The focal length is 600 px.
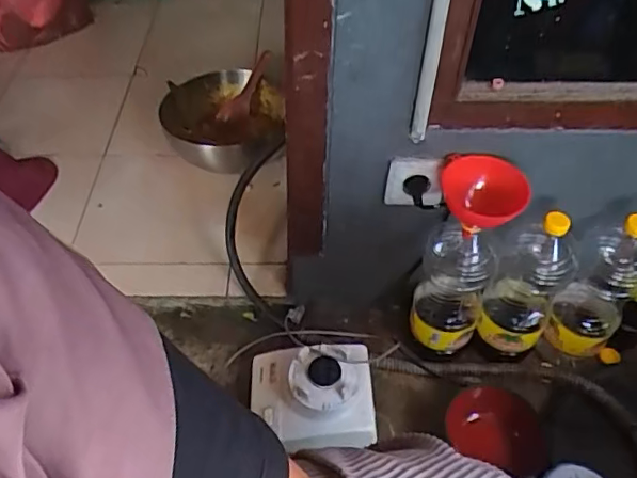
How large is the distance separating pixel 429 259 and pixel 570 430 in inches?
12.94

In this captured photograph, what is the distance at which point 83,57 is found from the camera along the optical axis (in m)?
1.386

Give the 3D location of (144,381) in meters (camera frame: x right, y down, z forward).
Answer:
(-0.071, 0.058, 0.242)

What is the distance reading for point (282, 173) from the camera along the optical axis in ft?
3.639

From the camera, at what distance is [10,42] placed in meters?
1.358

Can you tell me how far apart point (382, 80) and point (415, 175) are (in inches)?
5.51

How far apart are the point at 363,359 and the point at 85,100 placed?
2.721 feet

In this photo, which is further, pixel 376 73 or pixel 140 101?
pixel 140 101

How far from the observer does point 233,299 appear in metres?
0.987

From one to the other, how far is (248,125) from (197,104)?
0.331 ft

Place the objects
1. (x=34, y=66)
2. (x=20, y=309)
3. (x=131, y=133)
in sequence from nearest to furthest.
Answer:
(x=20, y=309) < (x=131, y=133) < (x=34, y=66)

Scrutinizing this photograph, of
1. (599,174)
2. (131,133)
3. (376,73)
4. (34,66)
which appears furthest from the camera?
(34,66)

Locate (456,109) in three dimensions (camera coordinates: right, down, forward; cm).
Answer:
(16.2, -15.2, 70.4)

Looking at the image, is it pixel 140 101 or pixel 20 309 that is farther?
pixel 140 101

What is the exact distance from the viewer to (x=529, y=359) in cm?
94.0

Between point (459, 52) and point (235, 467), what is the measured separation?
518mm

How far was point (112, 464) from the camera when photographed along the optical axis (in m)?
0.229

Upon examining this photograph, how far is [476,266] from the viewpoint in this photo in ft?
2.573

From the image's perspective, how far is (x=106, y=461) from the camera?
0.227 m

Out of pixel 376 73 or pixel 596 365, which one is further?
pixel 596 365

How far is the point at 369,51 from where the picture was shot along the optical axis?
641 mm

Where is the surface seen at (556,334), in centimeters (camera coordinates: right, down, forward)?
(35.6, 14.3, 90.0)

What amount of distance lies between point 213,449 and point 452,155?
1.786ft
